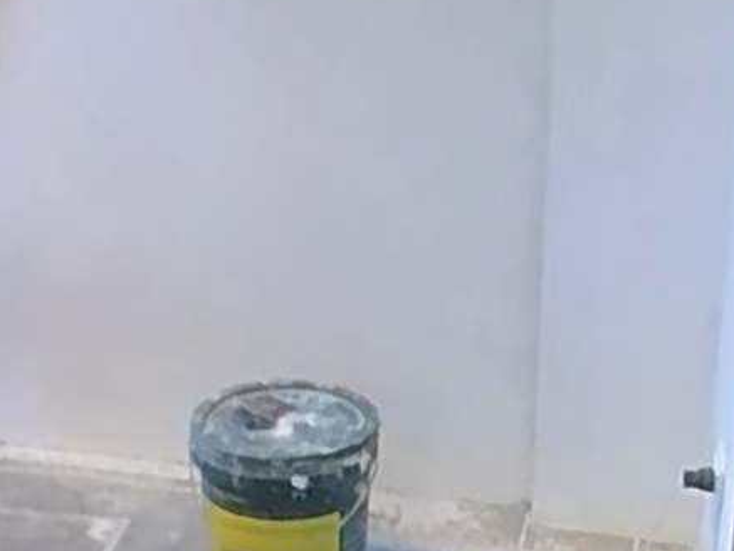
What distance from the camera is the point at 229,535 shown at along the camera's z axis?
1.717m

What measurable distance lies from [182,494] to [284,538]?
1.384ft

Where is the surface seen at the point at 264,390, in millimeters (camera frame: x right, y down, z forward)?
(-166, 186, 1808)

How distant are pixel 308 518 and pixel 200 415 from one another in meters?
0.227

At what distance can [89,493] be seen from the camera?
2079 millimetres

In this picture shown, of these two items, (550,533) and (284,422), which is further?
(550,533)

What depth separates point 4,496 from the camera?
207.5cm

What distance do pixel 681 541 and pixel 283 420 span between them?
710 millimetres

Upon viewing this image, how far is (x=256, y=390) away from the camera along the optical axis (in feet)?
5.892

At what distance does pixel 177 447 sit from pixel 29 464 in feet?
0.995

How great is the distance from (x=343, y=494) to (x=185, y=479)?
549mm

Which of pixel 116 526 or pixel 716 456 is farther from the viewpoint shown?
pixel 116 526

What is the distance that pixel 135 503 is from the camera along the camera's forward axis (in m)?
2.051

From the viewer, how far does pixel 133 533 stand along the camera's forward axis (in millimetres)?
1954

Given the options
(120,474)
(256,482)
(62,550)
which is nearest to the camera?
(256,482)

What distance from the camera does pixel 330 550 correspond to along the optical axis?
5.449 ft

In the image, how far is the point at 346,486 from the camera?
162.0 cm

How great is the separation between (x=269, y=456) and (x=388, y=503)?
1.919 feet

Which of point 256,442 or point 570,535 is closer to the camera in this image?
point 256,442

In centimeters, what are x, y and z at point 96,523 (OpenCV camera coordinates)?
(-47.9, 44.0, 196.0)

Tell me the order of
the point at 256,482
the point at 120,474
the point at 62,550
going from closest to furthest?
the point at 256,482
the point at 62,550
the point at 120,474

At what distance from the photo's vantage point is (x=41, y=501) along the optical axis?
2062mm

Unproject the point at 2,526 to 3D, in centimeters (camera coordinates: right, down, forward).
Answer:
(-65.6, 45.2, 198.2)
